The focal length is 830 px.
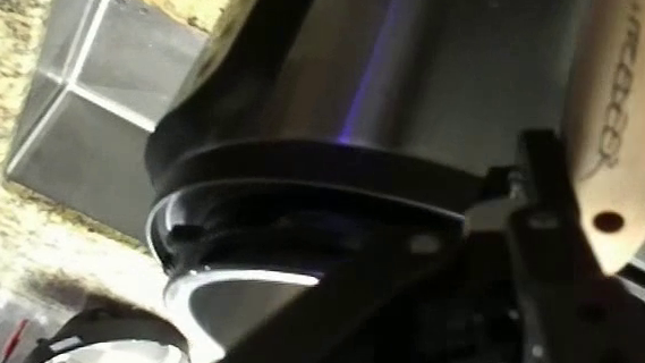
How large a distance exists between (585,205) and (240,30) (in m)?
0.18

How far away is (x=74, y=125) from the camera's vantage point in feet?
3.52

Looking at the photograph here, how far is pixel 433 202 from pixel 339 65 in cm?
6.9

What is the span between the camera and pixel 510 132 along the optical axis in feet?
0.85

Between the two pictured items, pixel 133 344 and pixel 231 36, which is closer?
pixel 231 36

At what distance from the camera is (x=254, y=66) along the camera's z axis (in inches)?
11.76

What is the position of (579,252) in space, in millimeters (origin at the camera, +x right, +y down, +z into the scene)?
(36, 10, 115)

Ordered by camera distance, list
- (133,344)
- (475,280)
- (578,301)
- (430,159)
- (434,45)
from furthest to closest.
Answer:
(133,344)
(434,45)
(430,159)
(475,280)
(578,301)

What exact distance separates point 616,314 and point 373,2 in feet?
0.72

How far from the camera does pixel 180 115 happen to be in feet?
1.01

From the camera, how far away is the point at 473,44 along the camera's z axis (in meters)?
0.28

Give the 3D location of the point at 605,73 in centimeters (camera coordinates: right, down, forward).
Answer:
(5.1, -1.9, 14.3)

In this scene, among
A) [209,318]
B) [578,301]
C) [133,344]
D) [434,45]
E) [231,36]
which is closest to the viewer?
[578,301]

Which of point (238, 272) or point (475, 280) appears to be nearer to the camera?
point (475, 280)

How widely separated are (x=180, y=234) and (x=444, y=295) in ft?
0.68

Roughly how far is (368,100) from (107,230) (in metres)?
0.83

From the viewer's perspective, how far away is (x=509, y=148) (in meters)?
0.26

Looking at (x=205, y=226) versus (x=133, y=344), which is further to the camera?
(x=133, y=344)

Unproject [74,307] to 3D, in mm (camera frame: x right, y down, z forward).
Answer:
(-375, 192, 1399)

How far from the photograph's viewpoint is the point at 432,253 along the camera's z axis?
118 mm

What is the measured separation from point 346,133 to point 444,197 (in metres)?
0.04

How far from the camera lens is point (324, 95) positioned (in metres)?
0.28

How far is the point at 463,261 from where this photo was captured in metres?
0.12
